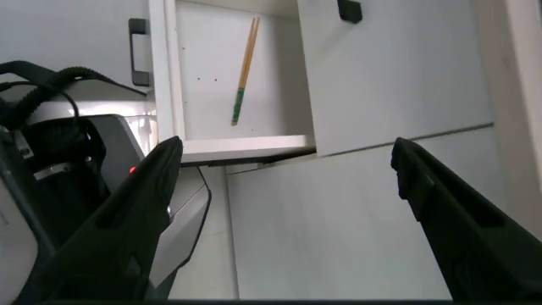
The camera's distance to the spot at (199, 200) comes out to 607 millimeters.
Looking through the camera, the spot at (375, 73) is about 289 millimeters away.
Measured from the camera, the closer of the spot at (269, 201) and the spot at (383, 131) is the spot at (383, 131).
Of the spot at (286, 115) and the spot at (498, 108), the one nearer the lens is the spot at (498, 108).
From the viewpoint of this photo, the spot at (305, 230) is 430 millimeters away.
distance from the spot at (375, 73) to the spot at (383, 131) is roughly 62 millimeters
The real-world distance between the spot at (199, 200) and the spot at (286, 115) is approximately 265 millimeters.
